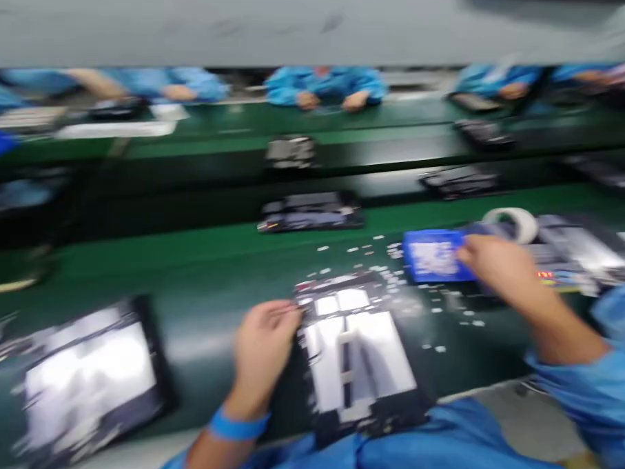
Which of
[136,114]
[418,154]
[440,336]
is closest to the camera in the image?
[440,336]

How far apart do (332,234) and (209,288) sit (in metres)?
0.295

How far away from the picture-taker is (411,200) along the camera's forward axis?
0.560 metres

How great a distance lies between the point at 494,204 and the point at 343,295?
517 millimetres

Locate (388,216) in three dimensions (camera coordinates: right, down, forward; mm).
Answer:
(193, -62, 533)

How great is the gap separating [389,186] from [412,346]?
52.8cm

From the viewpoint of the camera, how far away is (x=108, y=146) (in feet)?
2.693

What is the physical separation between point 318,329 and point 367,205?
0.387 m

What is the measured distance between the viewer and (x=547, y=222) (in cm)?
45.4

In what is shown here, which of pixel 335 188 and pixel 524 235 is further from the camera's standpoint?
pixel 335 188

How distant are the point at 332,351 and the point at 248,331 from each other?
0.434ft

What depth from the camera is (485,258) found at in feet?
0.902

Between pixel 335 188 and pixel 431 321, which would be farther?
pixel 335 188

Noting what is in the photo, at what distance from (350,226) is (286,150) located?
42.4 centimetres

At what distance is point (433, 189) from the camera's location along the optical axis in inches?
22.85

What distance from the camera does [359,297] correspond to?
0.381m

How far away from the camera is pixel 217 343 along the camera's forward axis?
0.433 m

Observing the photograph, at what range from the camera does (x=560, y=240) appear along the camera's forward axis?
42.3 centimetres

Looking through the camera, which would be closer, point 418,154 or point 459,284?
point 459,284

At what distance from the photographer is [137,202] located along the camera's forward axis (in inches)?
28.63

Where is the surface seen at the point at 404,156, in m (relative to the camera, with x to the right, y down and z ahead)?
(0.541, -0.613, 1.200)

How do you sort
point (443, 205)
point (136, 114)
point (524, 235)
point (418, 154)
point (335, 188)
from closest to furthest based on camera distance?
point (524, 235) < point (443, 205) < point (335, 188) < point (136, 114) < point (418, 154)

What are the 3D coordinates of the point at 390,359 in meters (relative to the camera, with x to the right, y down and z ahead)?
(0.116, 0.245, 0.317)
